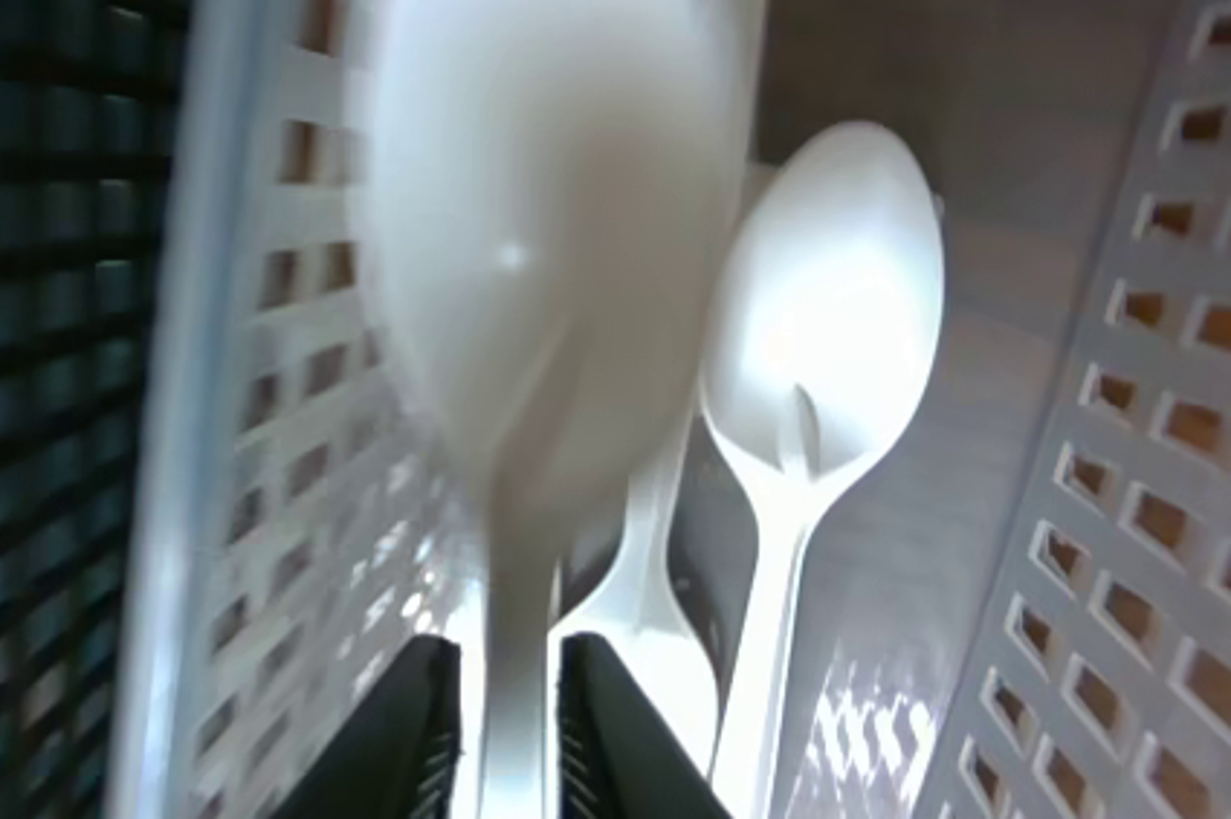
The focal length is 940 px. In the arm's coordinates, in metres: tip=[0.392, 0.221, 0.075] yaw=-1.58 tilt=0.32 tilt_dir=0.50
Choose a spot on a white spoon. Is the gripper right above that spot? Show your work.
White spoon: pixel (832, 287)
Spot straight below the gripper: (576, 487)
Gap right in the image ≈ 0.041 m
Gap up in the image ≈ 0.039 m
Image right, in the arm's axes = (cos(yaw), sin(yaw)) = (cos(-1.58), sin(-1.58)) = (-0.009, -1.000)
Image up, in the arm's axes = (-sin(yaw), cos(yaw)) = (1.000, -0.009)
Move = gap right × image right + gap up × image up = 0.041 × (-0.009, -1.000) + 0.039 × (1.000, -0.009) = (0.039, -0.041) m
Goal = tip + move = (0.392, 0.221) + (0.039, -0.041) = (0.431, 0.180) m
Length of the move = √(0.039² + (-0.041)²) = 0.057 m
Lined up (within 0.02 m)? 0.057 ≥ 0.02, so no
